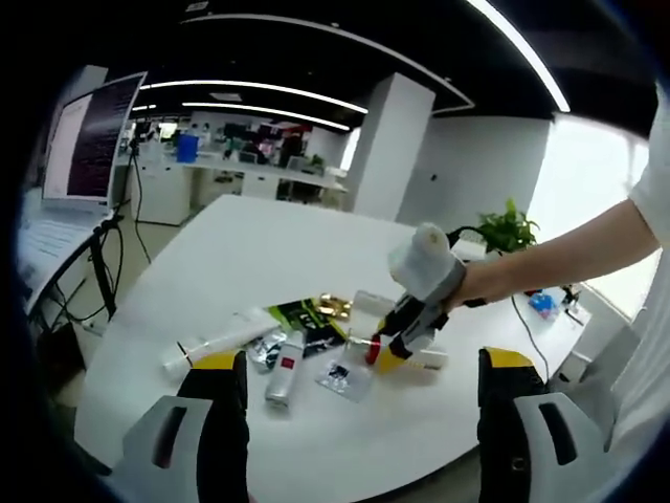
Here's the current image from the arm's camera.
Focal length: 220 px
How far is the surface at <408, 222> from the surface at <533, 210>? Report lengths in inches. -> 83
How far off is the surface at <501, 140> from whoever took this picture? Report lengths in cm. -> 208
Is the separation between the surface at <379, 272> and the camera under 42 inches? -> yes
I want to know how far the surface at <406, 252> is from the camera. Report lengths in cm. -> 23
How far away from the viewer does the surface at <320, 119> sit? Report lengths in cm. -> 495
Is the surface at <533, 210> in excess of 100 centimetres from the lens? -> yes
